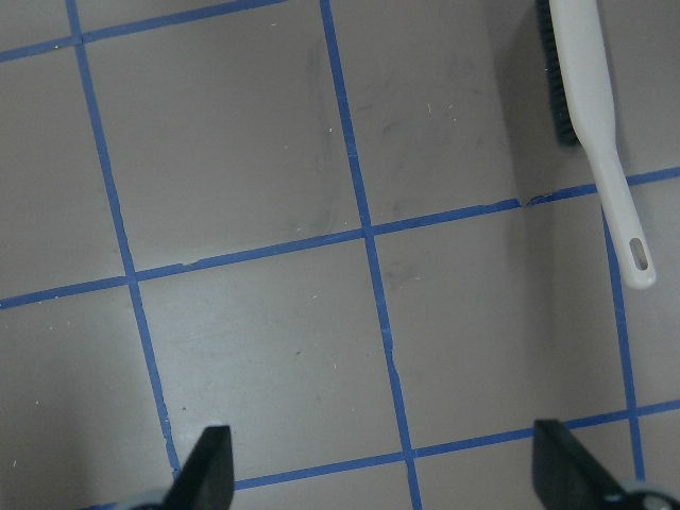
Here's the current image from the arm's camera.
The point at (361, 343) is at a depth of fifty-one centimetres.
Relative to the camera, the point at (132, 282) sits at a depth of fifty centimetres.
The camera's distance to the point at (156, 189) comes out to forty-nine centimetres.
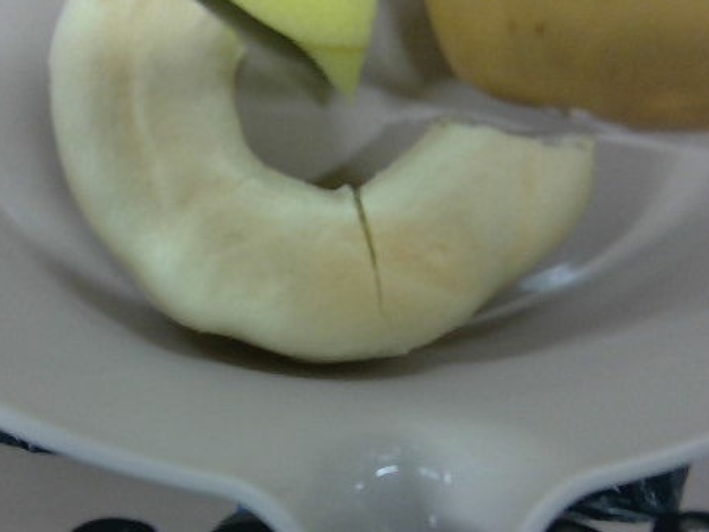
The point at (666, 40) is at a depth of fourteen centimetres.
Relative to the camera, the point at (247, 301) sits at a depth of fourteen centimetres.
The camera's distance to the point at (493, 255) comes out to fifteen centimetres.
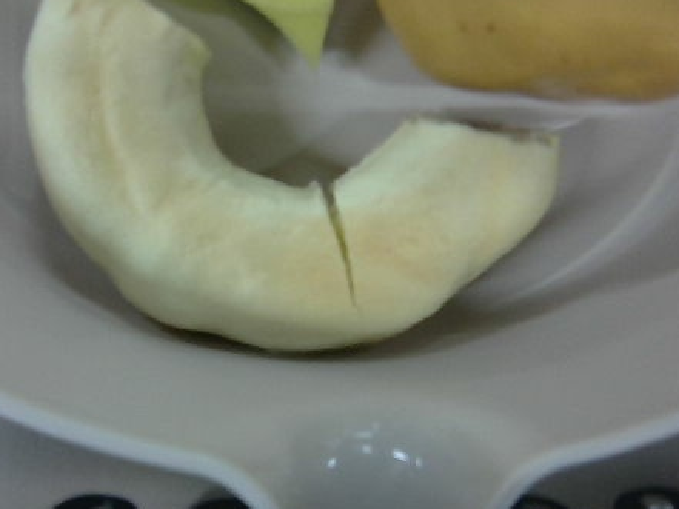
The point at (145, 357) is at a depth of fourteen centimetres.
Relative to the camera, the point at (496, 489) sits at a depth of eleven centimetres.
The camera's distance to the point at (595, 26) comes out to fourteen centimetres.
